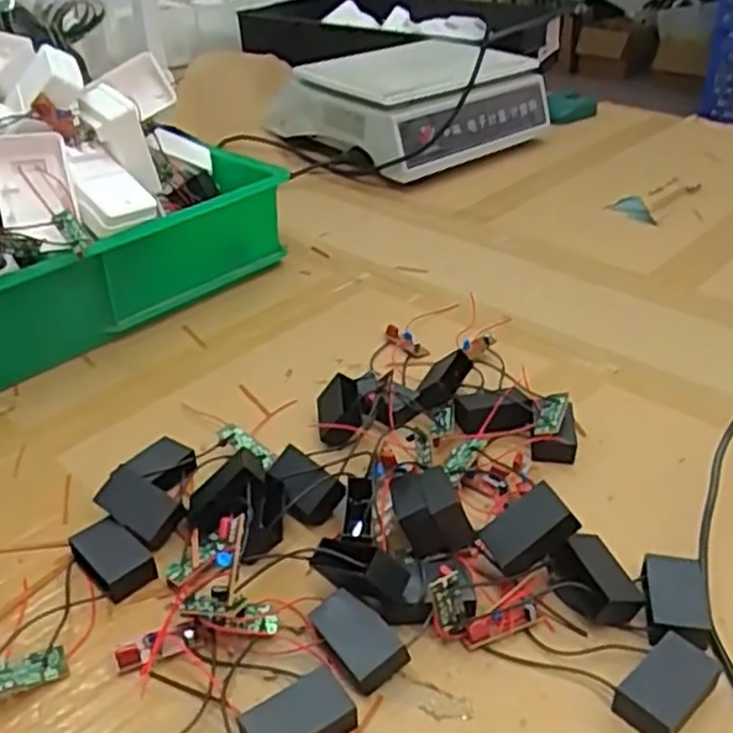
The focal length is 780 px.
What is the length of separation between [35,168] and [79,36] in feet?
2.619

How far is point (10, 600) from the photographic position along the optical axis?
43.7 centimetres

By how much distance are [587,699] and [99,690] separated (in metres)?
0.241

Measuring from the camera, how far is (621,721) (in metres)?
0.371

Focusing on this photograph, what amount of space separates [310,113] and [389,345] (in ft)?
1.706

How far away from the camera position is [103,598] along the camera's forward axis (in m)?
0.428

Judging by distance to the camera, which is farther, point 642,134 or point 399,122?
point 642,134

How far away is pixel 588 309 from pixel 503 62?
0.504 metres

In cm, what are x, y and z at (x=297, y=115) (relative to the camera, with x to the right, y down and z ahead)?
(-9.3, -33.8, 105.8)

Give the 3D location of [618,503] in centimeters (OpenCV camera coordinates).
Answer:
(16.0, 8.7, 49.7)

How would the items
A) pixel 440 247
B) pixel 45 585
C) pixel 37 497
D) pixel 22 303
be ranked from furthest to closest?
pixel 440 247
pixel 22 303
pixel 37 497
pixel 45 585

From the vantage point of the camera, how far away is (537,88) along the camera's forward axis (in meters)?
1.077

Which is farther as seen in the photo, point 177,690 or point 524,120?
point 524,120

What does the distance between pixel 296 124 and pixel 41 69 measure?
445 mm

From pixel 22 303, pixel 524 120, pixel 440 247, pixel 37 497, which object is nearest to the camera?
pixel 37 497

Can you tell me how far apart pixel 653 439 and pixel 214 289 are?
408 mm

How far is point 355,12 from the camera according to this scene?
4.962 ft

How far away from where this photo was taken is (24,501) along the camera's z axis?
50.7cm

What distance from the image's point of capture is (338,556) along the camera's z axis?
410mm

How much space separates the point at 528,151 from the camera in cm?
106.1

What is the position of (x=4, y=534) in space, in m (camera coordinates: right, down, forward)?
(-0.222, 0.103, 0.479)

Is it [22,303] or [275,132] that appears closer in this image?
[22,303]

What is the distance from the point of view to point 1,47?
69.9 centimetres
